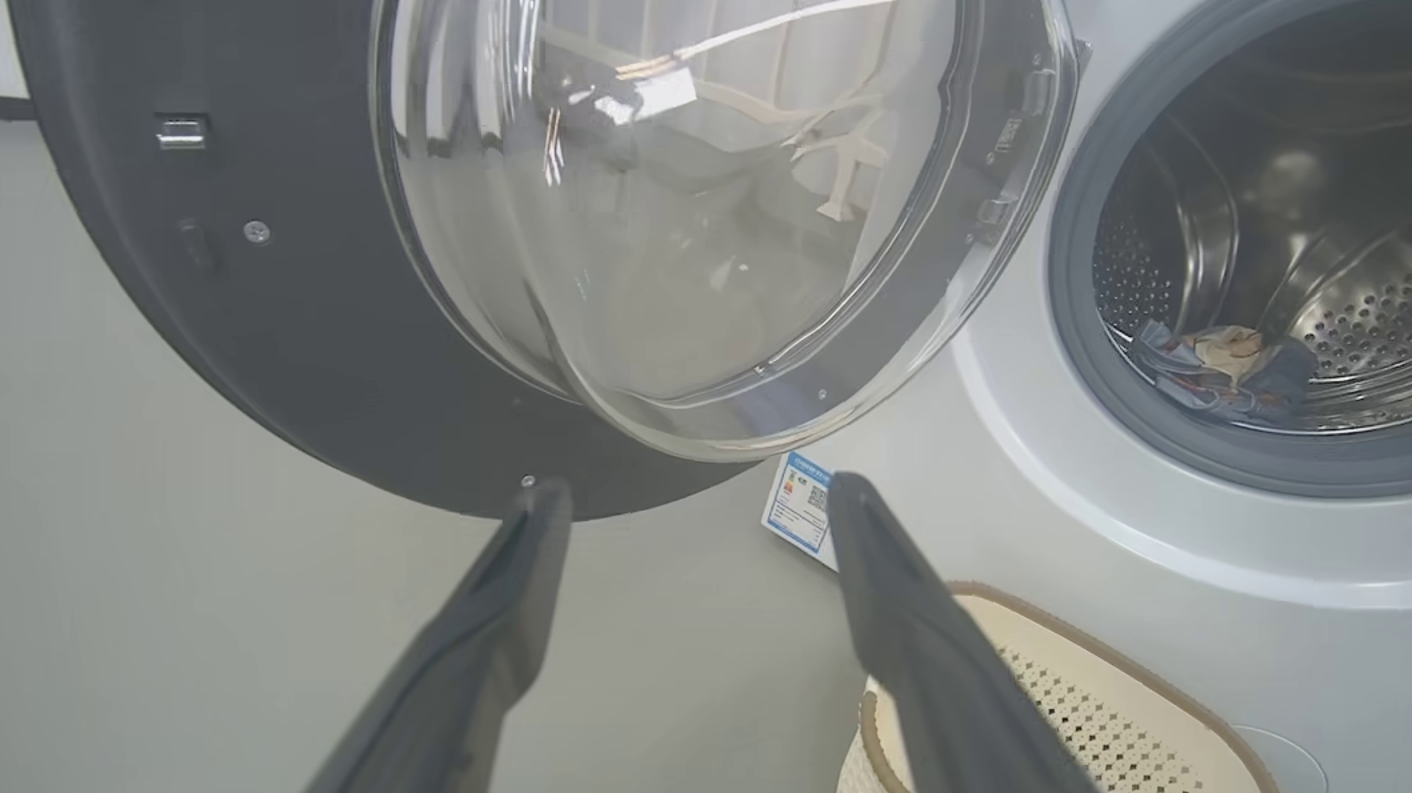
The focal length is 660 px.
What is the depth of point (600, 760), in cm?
49.1
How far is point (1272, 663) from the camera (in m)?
0.456
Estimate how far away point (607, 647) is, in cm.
57.2
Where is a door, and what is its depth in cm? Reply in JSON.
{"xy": [398, 245], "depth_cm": 21.1}
